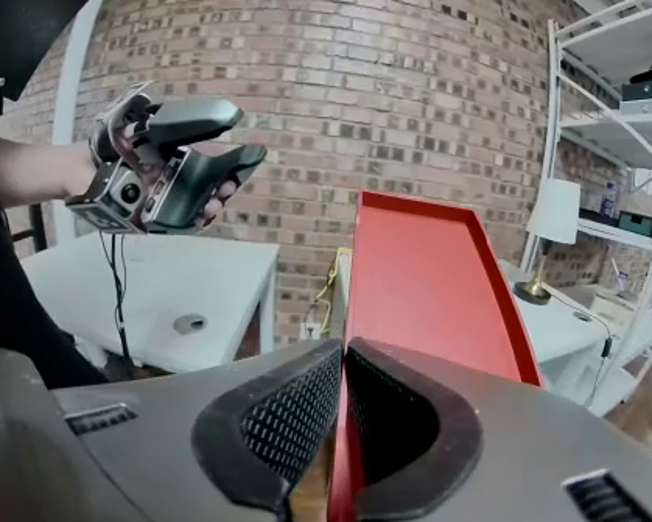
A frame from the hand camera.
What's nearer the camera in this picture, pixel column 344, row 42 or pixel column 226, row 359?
pixel column 226, row 359

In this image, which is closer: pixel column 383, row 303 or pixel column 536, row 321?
pixel column 383, row 303

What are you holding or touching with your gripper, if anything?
The edge of a red tray

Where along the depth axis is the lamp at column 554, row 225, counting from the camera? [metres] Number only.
0.51

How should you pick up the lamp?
Grip its stem gently, avoiding the shade

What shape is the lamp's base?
Round and flat

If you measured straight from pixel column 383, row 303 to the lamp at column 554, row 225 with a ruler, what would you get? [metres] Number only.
0.75

